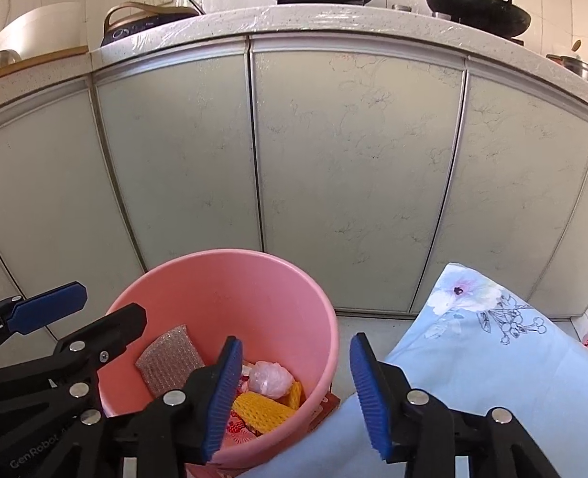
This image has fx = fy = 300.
**is the light blue floral cloth @ (509, 381) closer than 9 centimetres to the camera**
No

**For this image, determine the depth of the point at (105, 147). (in cm) Don't use digits.**
Fifty-eight centimetres

**the camera and the point at (401, 417) more than 9.5 centimetres apart?**
No

